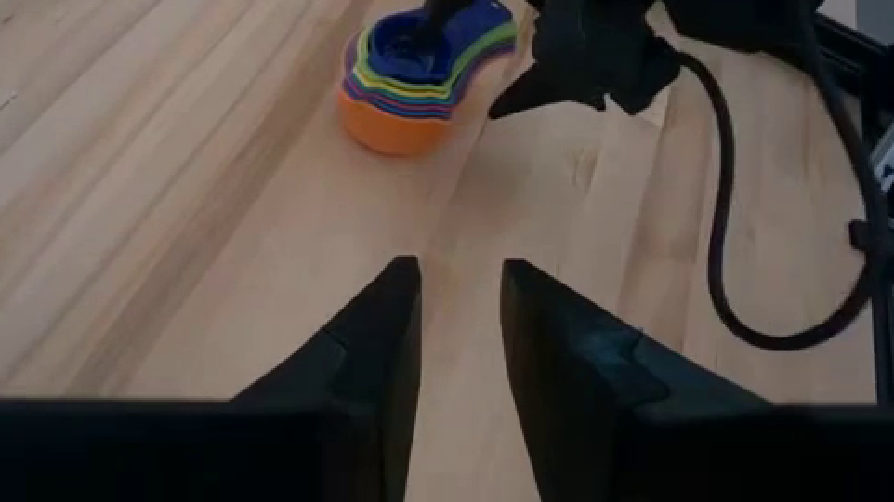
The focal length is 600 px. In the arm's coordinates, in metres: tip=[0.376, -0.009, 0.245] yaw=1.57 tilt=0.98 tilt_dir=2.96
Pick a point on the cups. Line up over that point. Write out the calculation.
Cups: at (398, 131)
Where the gripper would land: (313, 495)
Gap right in the image ≈ 0.029 m
Gap up in the image ≈ 0.208 m
Image right, in the arm's axes = (cos(yaw), sin(yaw)) = (cos(1.57), sin(1.57)) = (0.001, 1.000)
Image up, in the arm's axes = (-sin(yaw), cos(yaw)) = (-1.000, 0.001)
Move = gap right × image right + gap up × image up = 0.029 × (0.001, 1.000) + 0.208 × (-1.000, 0.001) = (-0.208, 0.029) m
Target = tip + move = (0.376, -0.009) + (-0.208, 0.029) = (0.168, 0.020) m
Distance to move = √((-0.208)² + 0.029²) = 0.210 m
Lined up already (within 0.02 m)? 0.210 ≥ 0.02, so no
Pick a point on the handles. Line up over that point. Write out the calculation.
Handles: at (473, 52)
Where the gripper would land: (313, 495)
Gap right in the image ≈ 0.070 m
Gap up in the image ≈ 0.255 m
Image right, in the arm's axes = (cos(yaw), sin(yaw)) = (cos(1.57), sin(1.57)) = (0.001, 1.000)
Image up, in the arm's axes = (-sin(yaw), cos(yaw)) = (-1.000, 0.001)
Move = gap right × image right + gap up × image up = 0.070 × (0.001, 1.000) + 0.255 × (-1.000, 0.001) = (-0.255, 0.070) m
Target = tip + move = (0.376, -0.009) + (-0.255, 0.070) = (0.121, 0.061) m
Distance to move = √((-0.255)² + 0.070²) = 0.264 m
Lined up already (within 0.02 m)? 0.264 ≥ 0.02, so no
